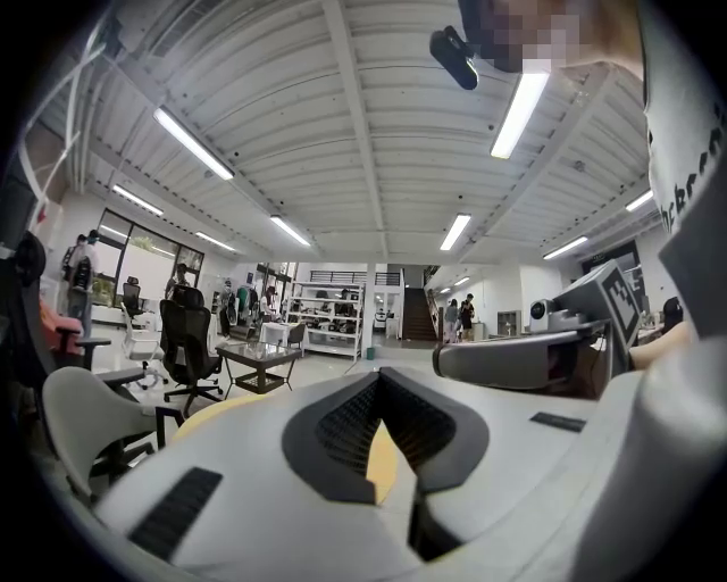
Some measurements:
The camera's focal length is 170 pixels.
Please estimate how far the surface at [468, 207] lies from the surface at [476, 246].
1.15 m

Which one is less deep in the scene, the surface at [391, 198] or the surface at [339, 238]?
the surface at [391, 198]

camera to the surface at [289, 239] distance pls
3.86 m

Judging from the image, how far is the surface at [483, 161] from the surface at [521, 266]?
2.93 m

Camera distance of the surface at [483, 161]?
1.48 m

